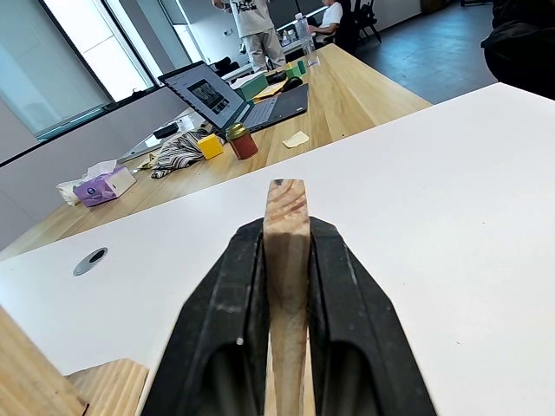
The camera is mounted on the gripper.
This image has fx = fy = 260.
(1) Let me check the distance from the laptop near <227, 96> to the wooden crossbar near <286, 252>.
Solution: 1069 mm
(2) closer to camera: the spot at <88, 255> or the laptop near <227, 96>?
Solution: The spot at <88, 255>
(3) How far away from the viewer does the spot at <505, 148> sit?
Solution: 281 mm
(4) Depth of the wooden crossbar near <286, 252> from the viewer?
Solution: 75 mm
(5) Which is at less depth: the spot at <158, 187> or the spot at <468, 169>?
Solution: The spot at <468, 169>
